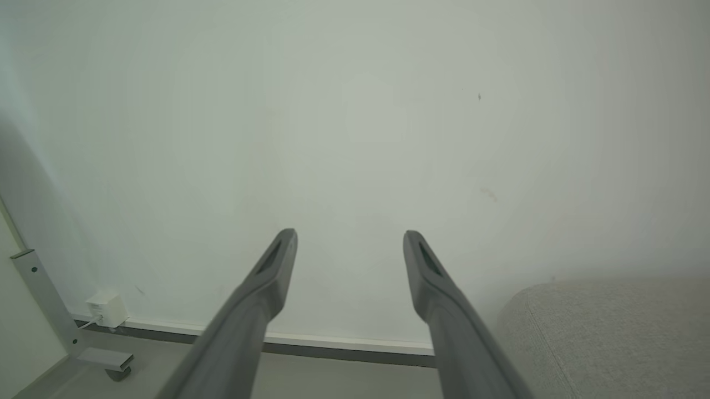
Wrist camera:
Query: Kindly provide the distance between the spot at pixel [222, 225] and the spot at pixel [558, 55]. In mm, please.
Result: 691 mm
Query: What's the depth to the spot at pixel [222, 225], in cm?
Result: 61.8 cm
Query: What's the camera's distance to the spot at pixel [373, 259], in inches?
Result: 22.6 in
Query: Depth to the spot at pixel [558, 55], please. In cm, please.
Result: 38.2 cm
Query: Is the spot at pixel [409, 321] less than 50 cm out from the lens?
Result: No
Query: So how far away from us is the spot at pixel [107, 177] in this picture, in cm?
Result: 63.4 cm
